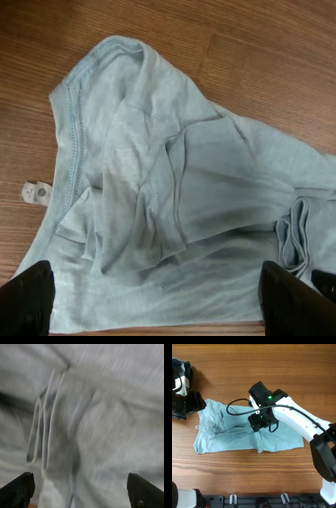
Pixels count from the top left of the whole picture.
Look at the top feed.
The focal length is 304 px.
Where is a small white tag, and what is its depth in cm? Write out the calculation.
Position in the image: (34, 192)
Edges: (21, 190), (50, 194)
Size in the image = √((50 - 21)² + (194 - 190)²) = 29 px
True size ≈ 2.1 cm
Depth = focal length × true size / size in the image = 304 × 2.1 / 29 = 22.0 cm
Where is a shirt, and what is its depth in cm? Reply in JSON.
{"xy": [215, 187], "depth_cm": 28.5}
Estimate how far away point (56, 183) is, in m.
0.239
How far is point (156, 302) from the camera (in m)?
0.288
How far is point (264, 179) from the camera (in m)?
0.300
